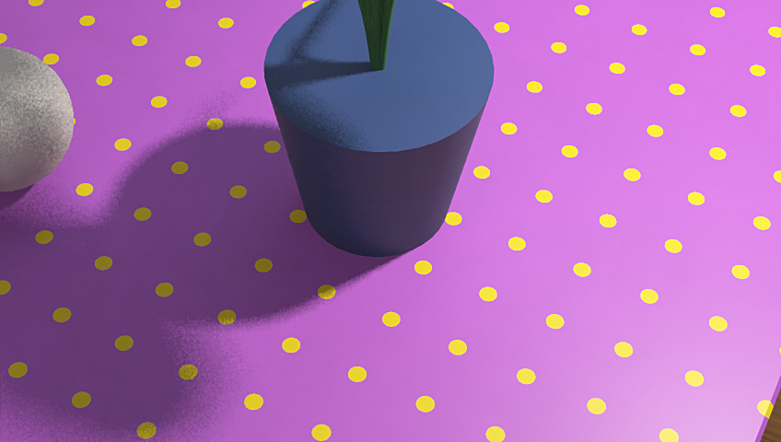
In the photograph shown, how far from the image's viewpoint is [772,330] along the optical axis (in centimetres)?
62.9

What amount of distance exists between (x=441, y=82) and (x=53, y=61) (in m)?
0.233

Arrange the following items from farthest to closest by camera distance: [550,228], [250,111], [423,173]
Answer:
[250,111]
[550,228]
[423,173]

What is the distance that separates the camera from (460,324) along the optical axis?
628 mm

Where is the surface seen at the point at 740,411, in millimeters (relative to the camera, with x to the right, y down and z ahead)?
(148, 81, 602)

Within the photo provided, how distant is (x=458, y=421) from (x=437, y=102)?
13.4 cm

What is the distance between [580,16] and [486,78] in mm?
173

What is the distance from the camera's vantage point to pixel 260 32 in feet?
2.436

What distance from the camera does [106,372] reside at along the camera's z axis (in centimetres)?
60.8

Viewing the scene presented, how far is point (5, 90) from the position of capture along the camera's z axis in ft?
2.048

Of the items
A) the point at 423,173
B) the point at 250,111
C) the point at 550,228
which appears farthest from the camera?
the point at 250,111

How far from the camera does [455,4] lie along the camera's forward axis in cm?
75.9

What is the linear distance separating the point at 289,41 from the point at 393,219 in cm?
8.9

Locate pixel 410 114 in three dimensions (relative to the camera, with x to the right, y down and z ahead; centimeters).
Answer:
(0.8, -4.4, 58.6)

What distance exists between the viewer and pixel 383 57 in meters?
0.596

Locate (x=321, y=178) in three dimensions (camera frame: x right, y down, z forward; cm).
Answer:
(-2.9, -1.8, 60.4)

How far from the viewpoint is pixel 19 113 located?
62.5 cm

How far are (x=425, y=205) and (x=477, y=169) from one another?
7.1 centimetres

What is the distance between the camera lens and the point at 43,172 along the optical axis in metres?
0.649

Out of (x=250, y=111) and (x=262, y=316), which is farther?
(x=250, y=111)

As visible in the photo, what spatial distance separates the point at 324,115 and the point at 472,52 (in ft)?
0.240

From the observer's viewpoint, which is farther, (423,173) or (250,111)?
(250,111)
